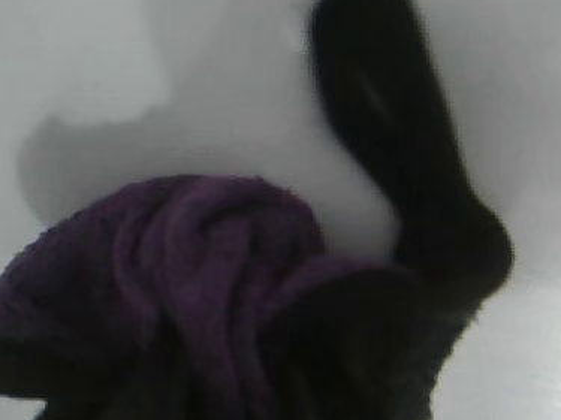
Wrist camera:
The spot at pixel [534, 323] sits 13.6cm from the camera.
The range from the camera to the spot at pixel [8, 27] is 14.0cm.
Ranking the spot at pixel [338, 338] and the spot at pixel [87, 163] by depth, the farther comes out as the spot at pixel [87, 163].
